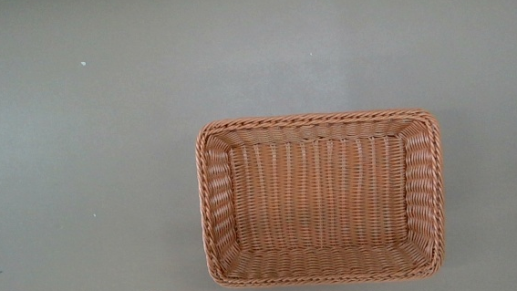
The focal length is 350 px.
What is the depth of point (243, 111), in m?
0.552
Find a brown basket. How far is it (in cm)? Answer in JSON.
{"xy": [315, 198], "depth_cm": 55.4}
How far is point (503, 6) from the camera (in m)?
0.524
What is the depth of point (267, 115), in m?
0.552
